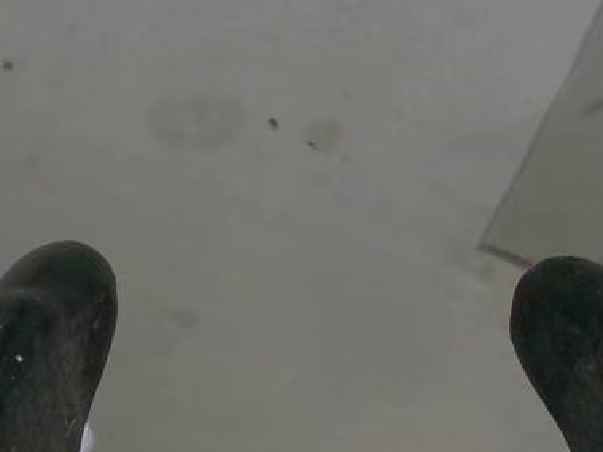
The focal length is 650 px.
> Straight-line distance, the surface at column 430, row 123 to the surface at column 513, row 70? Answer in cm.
7 cm
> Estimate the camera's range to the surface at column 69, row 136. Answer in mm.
522 mm
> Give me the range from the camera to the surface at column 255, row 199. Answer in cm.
51 cm
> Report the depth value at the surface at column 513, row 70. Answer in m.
0.46 m
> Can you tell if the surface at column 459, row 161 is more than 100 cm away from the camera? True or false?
false
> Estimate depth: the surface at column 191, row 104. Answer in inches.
20 in
